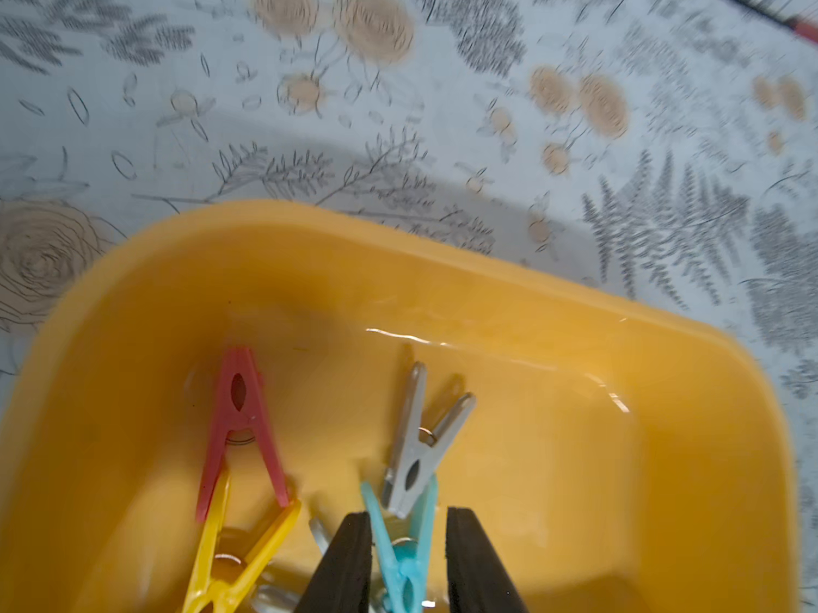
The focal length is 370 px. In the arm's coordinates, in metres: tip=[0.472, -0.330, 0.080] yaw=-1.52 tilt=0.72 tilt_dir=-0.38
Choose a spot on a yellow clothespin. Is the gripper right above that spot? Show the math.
Yellow clothespin: at (221, 595)
Going straight down, the gripper lands at: (356, 477)
Gap right in the picture ≈ -0.046 m
Gap up in the picture ≈ -0.030 m
Picture right, in the arm's axes = (cos(yaw), sin(yaw)) = (cos(-1.52), sin(-1.52)) = (0.051, -0.999)
Picture up, in the arm's axes = (-sin(yaw), cos(yaw)) = (0.999, 0.051)
Move = gap right × picture right + gap up × picture up = -0.046 × (0.051, -0.999) + (-0.030) × (0.999, 0.051) = (-0.032, 0.044) m
New position = tip + move = (0.472, -0.330) + (-0.032, 0.044) = (0.440, -0.286) m
Distance to move = √((-0.032)² + 0.044²) = 0.054 m
Lined up (within 0.02 m)? 0.054 ≥ 0.02, so no
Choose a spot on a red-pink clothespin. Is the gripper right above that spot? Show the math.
Red-pink clothespin: at (239, 412)
Going straight down, the gripper lands at: (356, 477)
Gap right in the picture ≈ -0.043 m
Gap up in the picture ≈ 0.024 m
Picture right, in the arm's axes = (cos(yaw), sin(yaw)) = (cos(-1.52), sin(-1.52)) = (0.051, -0.999)
Picture up, in the arm's axes = (-sin(yaw), cos(yaw)) = (0.999, 0.051)
Move = gap right × picture right + gap up × picture up = -0.043 × (0.051, -0.999) + 0.024 × (0.999, 0.051) = (0.022, 0.044) m
New position = tip + move = (0.472, -0.330) + (0.022, 0.044) = (0.494, -0.286) m
Distance to move = √(0.022² + 0.044²) = 0.049 m
Lined up (within 0.02 m)? 0.049 ≥ 0.02, so no
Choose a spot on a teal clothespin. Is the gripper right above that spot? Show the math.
Teal clothespin: at (406, 556)
Going straight down, the gripper lands at: (356, 477)
Gap right in the picture ≈ 0.020 m
Gap up in the picture ≈ -0.029 m
Picture right, in the arm's axes = (cos(yaw), sin(yaw)) = (cos(-1.52), sin(-1.52)) = (0.051, -0.999)
Picture up, in the arm's axes = (-sin(yaw), cos(yaw)) = (0.999, 0.051)
Move = gap right × picture right + gap up × picture up = 0.020 × (0.051, -0.999) + (-0.029) × (0.999, 0.051) = (-0.028, -0.021) m
New position = tip + move = (0.472, -0.330) + (-0.028, -0.021) = (0.444, -0.351) m
Distance to move = √((-0.028)² + (-0.021)²) = 0.035 m
Lined up (within 0.02 m)? 0.035 ≥ 0.02, so no
